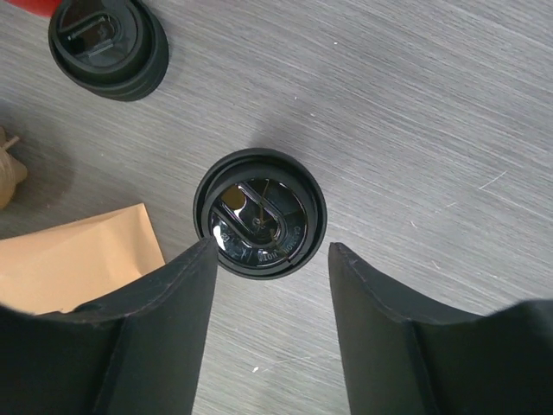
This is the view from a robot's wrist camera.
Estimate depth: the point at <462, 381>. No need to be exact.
~0.05 m
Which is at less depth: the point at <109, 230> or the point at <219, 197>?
the point at <219, 197>
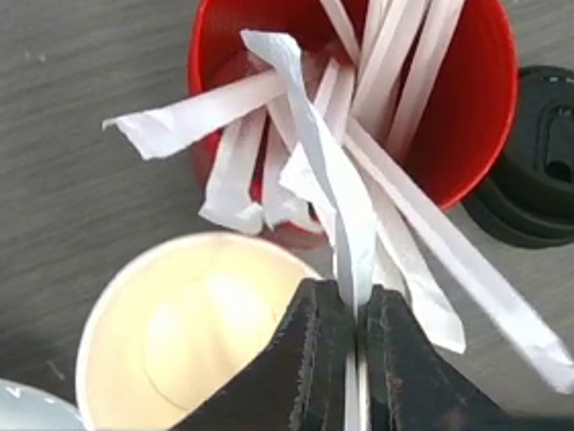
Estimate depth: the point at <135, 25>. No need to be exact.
~0.39 m
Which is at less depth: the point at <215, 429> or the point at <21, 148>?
the point at <215, 429>
